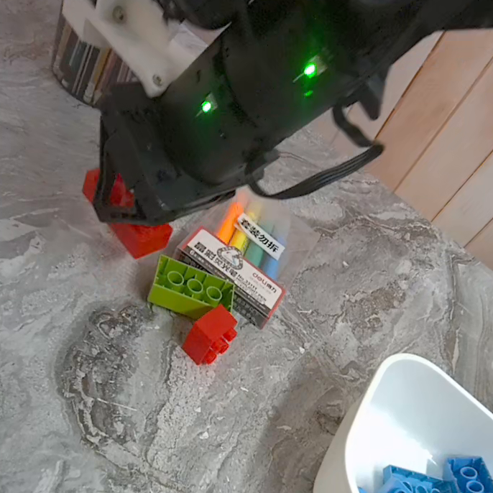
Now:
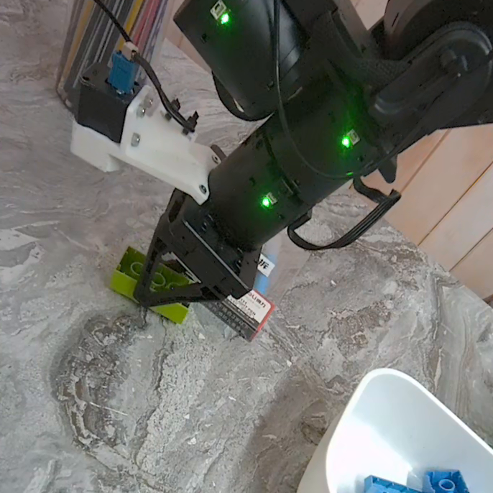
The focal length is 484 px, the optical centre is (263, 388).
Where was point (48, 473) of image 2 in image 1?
[56, 475]
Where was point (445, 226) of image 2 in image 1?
[460, 201]
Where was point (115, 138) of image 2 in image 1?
moved
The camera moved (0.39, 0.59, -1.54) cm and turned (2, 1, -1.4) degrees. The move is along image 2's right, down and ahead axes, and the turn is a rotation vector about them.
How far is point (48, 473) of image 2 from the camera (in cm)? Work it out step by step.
Same point in image 1: (56, 475)
Lens distortion: small, but non-square pixels can throw off triangulation
Estimated depth ≈ 29.9 cm
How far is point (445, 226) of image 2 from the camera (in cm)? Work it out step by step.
Same point in image 1: (460, 201)
Lens distortion: small, but non-square pixels can throw off triangulation
Estimated depth ≈ 73.5 cm
